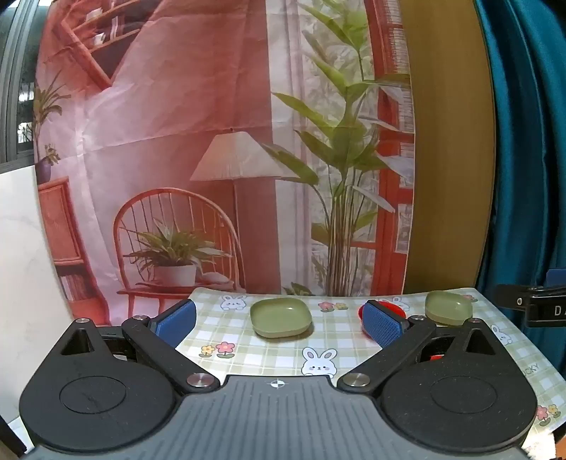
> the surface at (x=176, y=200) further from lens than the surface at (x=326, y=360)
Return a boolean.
True
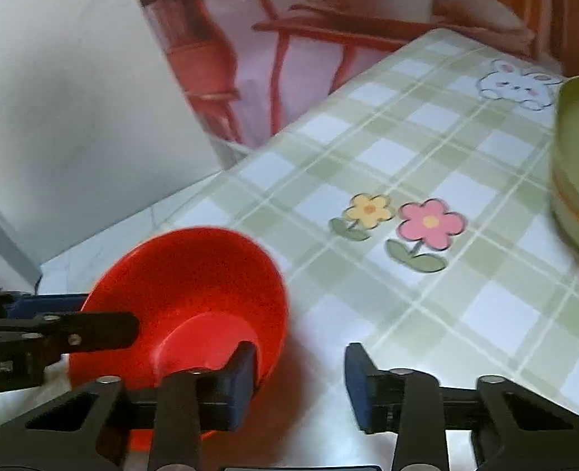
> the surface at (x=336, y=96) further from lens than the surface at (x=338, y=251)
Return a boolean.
True
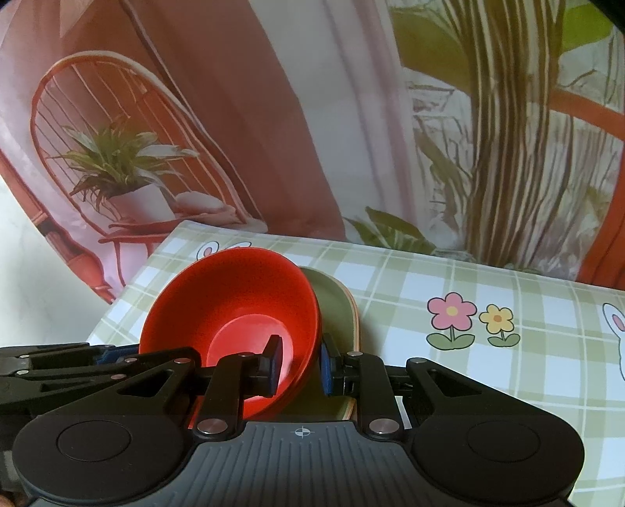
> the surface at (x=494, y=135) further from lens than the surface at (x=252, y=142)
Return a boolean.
False
